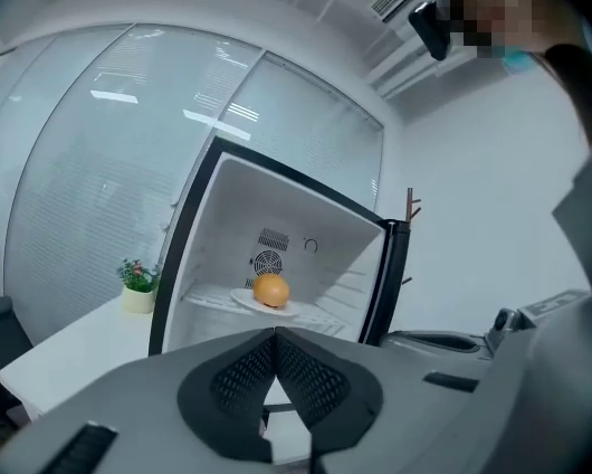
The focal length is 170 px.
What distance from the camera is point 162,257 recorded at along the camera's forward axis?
0.56 m

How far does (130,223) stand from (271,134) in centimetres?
78.9

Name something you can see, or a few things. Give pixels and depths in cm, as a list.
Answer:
- small potted plant [134, 290]: 41.4 cm

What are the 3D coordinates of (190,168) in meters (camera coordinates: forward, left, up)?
(0.621, 0.452, 0.303)

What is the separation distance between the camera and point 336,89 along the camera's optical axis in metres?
1.01

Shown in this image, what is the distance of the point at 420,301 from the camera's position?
2.602 feet

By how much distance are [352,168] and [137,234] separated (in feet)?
3.94

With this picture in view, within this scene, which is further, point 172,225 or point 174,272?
point 172,225

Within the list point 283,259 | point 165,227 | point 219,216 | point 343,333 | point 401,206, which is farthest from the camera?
point 401,206

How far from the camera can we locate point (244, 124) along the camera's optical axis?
0.74m

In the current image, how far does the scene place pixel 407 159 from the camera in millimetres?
1181

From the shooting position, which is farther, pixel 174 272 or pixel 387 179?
pixel 387 179

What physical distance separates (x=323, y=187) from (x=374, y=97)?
1556mm

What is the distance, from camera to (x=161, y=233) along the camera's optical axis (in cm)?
56.6

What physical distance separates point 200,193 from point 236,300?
0.656ft

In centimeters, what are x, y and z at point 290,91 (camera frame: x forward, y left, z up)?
(86.4, 1.4, 90.9)

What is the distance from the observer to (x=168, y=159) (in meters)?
0.58

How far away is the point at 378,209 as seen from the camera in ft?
3.49
